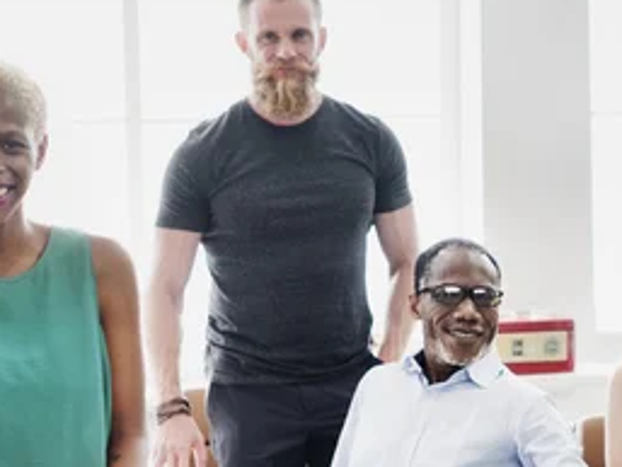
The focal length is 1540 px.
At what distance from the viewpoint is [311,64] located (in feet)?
11.4

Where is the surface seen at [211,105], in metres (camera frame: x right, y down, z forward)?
(-0.31, -0.40, 4.91)

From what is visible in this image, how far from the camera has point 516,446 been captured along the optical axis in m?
2.94

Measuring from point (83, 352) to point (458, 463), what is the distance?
0.93 metres

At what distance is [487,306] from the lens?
3.04 metres

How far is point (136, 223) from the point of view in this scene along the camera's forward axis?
4876 mm

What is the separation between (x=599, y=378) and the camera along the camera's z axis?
455cm

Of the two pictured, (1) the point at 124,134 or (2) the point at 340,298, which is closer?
(2) the point at 340,298

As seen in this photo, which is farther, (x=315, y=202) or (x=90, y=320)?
(x=315, y=202)

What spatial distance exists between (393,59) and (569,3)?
60cm

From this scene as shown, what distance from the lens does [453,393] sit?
9.98ft

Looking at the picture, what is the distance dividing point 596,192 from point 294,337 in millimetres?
2051

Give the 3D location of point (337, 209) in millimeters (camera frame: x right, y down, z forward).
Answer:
(60, -55, 3483)

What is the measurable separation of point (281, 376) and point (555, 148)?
5.87ft

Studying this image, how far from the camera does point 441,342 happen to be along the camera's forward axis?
120 inches

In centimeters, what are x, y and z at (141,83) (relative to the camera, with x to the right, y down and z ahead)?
(-53, -47, 486)

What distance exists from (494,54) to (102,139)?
1.26m

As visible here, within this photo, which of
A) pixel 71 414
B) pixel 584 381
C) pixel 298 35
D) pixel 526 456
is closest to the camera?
pixel 71 414

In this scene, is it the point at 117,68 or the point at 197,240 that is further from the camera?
the point at 117,68

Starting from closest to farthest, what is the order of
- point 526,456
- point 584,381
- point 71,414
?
point 71,414
point 526,456
point 584,381

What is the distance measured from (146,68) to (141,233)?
51cm

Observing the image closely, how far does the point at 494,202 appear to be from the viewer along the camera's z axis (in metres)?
4.88

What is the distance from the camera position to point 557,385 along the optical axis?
4518mm
